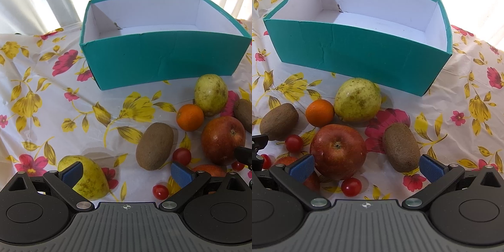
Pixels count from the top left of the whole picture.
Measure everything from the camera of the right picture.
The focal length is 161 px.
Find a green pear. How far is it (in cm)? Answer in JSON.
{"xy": [358, 100], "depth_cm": 19.7}
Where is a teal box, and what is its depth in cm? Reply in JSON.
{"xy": [359, 56], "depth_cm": 21.8}
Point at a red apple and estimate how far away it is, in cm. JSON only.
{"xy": [338, 151], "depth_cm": 17.0}
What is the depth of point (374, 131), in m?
0.238
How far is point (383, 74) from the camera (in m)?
0.243
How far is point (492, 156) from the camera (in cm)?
23.7
